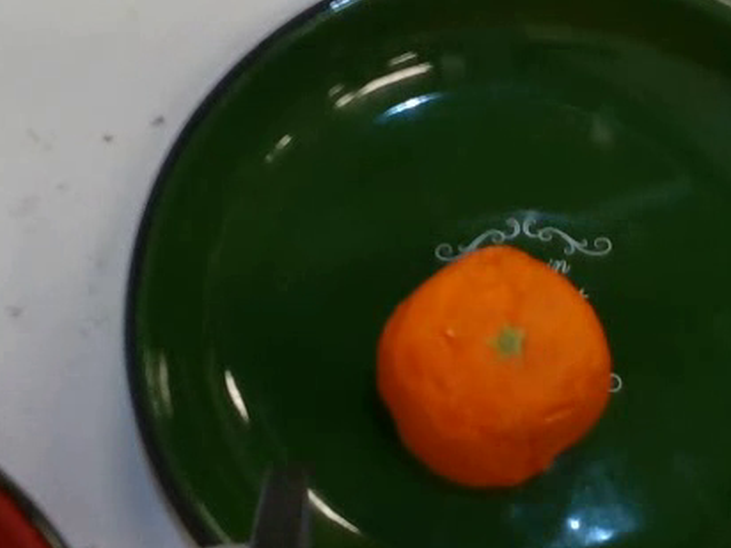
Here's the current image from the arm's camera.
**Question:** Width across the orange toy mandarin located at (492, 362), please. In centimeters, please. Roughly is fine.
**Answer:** 6cm

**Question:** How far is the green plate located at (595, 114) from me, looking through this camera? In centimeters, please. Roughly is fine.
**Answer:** 35cm

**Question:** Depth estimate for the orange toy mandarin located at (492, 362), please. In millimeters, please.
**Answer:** 279mm

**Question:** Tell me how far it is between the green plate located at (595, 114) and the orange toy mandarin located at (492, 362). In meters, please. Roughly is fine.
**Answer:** 0.11m

